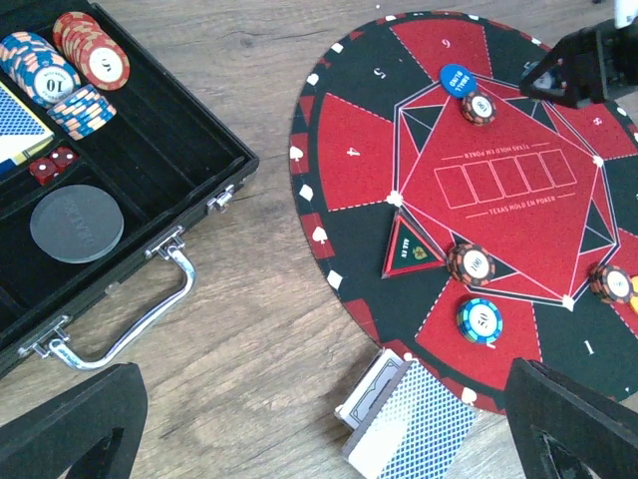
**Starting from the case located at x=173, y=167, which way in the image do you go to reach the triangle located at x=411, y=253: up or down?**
down

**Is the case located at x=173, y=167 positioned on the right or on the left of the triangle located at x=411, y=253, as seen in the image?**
left

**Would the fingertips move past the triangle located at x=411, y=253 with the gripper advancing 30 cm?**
Yes.

